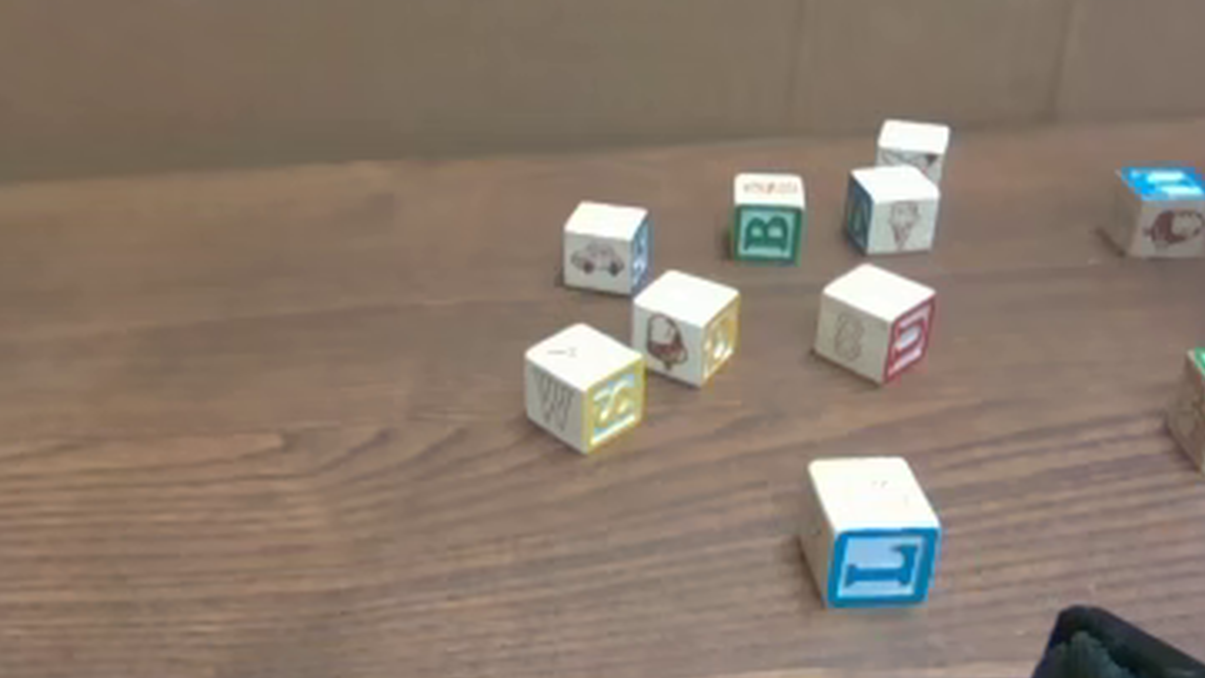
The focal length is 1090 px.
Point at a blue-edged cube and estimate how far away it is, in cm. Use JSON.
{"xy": [1163, 195], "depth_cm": 46.4}
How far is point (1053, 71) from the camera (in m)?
0.60
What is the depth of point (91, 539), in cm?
36.2
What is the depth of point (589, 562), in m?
0.34
